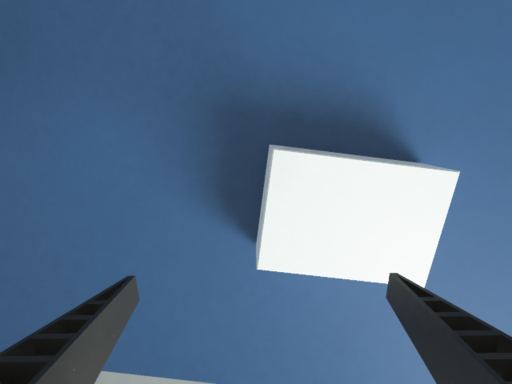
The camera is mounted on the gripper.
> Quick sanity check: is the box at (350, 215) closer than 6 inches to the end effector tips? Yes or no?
yes
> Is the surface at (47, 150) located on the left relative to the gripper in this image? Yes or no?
yes
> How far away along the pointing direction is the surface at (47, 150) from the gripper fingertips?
8.7 centimetres in the pointing direction.
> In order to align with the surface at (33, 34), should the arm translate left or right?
The surface at (33, 34)? left.
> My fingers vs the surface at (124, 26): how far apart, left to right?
Just about 8.7 centimetres to the left.
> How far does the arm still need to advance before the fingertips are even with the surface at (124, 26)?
About 9.2 centimetres.
